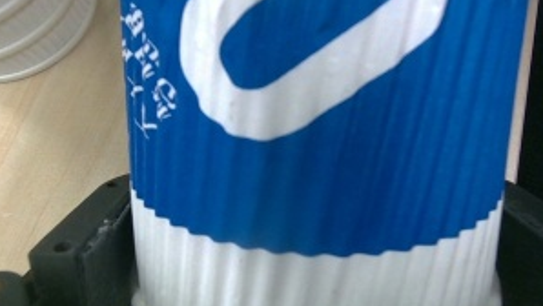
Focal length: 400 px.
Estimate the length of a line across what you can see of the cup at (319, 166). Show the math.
Real size ≈ 5.5 cm
Edges: (132, 166), (503, 166)
Apparent size = 503 − 132 = 371 px
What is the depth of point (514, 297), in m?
0.072
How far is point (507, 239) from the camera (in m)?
0.072
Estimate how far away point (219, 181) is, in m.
0.051
